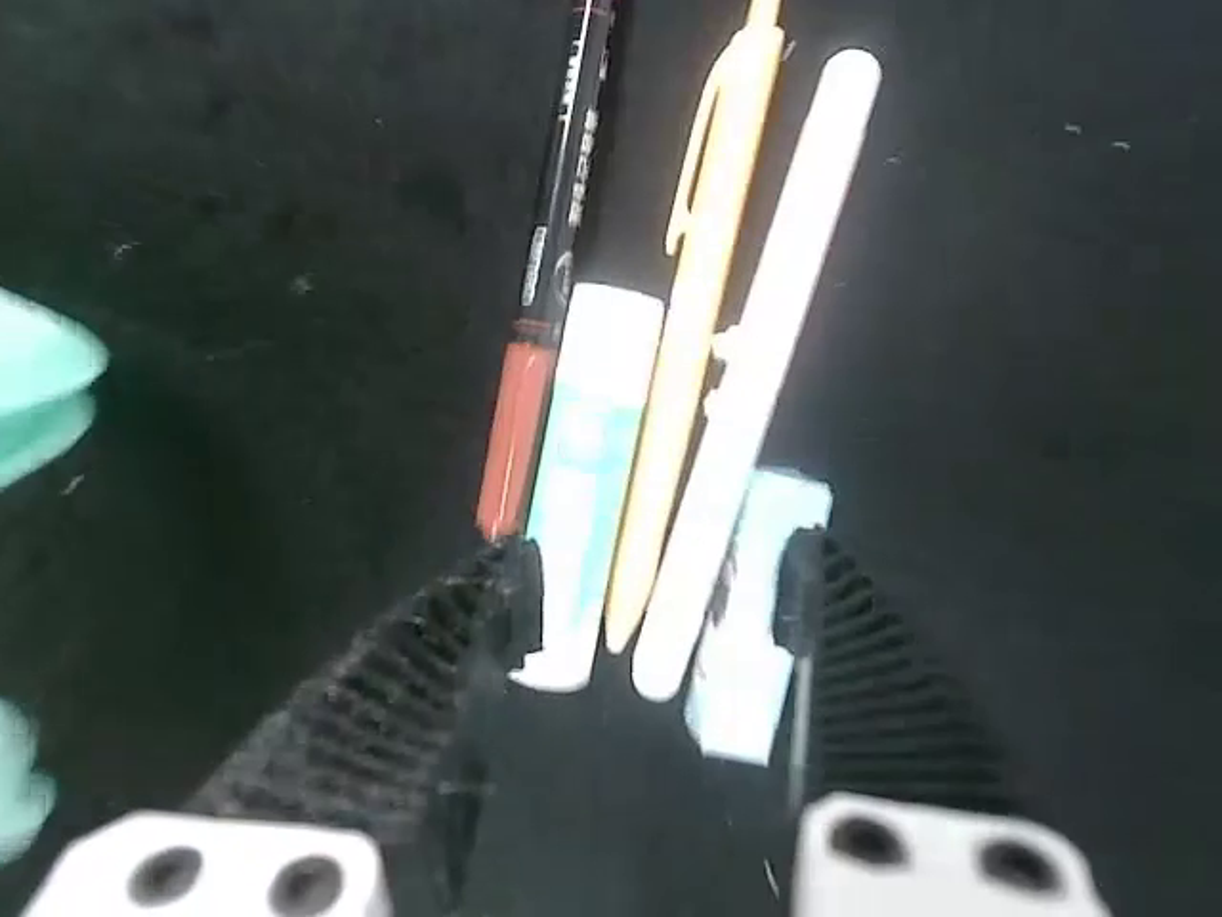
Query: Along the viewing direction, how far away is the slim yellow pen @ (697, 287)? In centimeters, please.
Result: 18.9 centimeters
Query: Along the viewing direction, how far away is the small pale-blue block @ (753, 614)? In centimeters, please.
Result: 19.2 centimeters
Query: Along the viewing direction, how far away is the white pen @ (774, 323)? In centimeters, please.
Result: 18.9 centimeters
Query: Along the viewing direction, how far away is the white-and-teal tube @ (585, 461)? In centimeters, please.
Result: 18.3 centimeters
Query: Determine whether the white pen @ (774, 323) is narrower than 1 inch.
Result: yes
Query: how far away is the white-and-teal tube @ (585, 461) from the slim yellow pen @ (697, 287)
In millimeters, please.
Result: 45 millimeters
